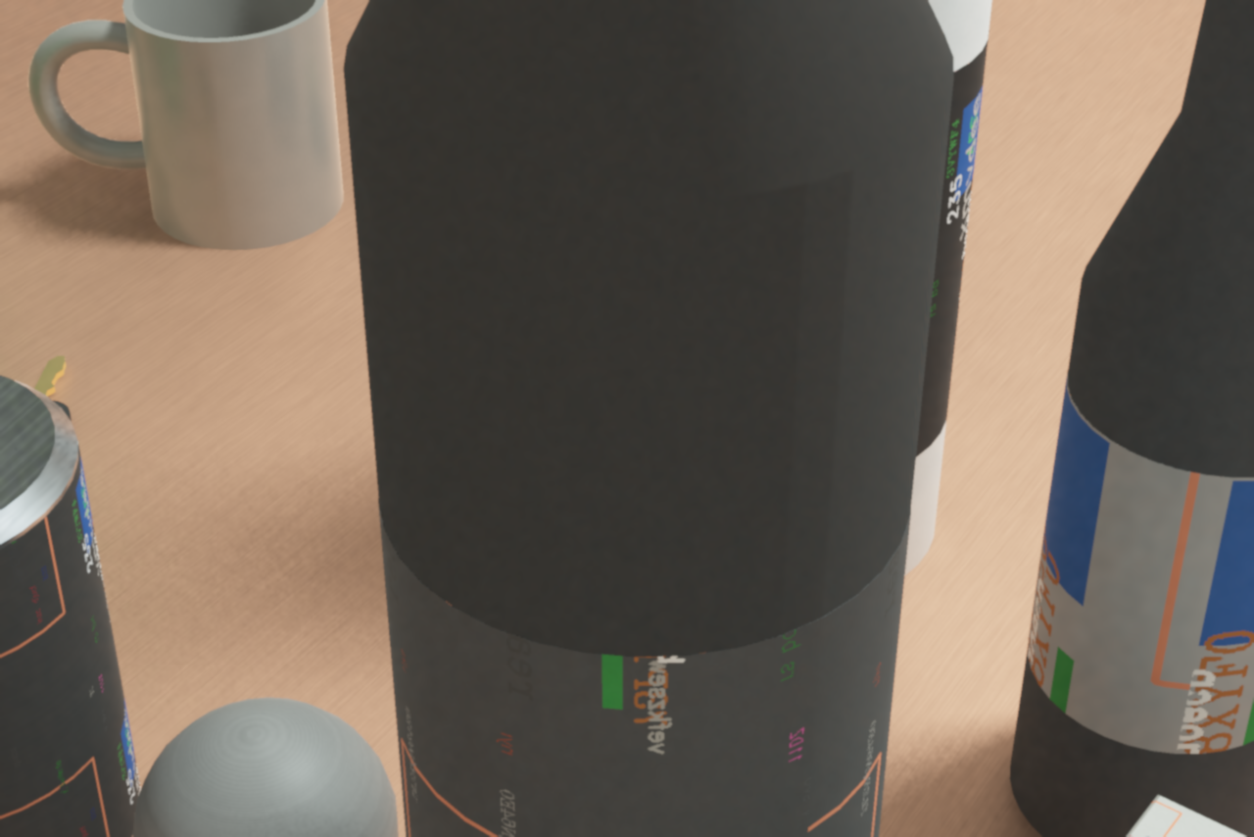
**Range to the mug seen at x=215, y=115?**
Depth: 687 millimetres.

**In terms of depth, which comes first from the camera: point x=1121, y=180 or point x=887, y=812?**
Going with point x=887, y=812.

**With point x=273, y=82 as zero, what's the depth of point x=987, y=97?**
Estimated 124 millimetres.

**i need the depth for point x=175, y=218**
It's roughly 716 millimetres from the lens.

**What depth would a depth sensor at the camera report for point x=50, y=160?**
Approximately 768 millimetres.

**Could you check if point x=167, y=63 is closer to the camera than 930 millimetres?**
yes

